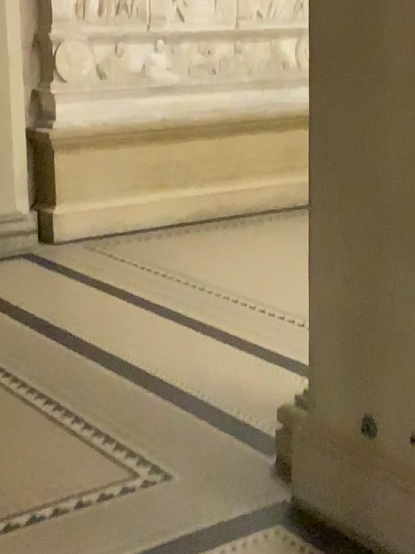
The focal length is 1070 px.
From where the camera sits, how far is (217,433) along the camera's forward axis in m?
3.88

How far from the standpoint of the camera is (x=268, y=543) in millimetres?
3110

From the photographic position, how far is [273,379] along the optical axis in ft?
14.6

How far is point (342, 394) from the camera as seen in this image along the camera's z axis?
10.5ft

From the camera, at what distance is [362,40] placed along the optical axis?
2897 millimetres

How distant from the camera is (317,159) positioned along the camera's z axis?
3.12 metres

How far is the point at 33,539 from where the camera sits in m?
3.17
